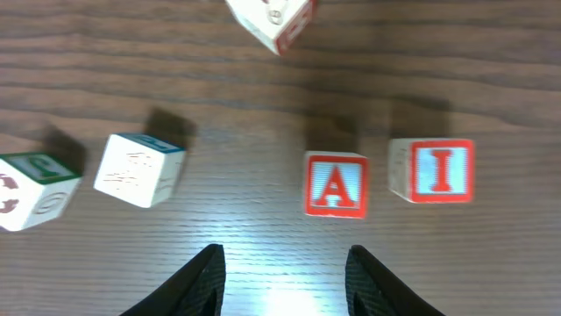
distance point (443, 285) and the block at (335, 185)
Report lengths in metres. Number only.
0.099
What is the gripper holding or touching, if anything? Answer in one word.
Nothing
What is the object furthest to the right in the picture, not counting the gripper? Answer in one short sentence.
It is a toy block with a red face showing the letter I.
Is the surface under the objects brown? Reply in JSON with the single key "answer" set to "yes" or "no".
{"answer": "yes"}
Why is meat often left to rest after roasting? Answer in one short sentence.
Resting helps the meat keep more of its juices when it is cut.
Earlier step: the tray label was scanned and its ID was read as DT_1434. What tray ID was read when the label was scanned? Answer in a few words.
DT_1434
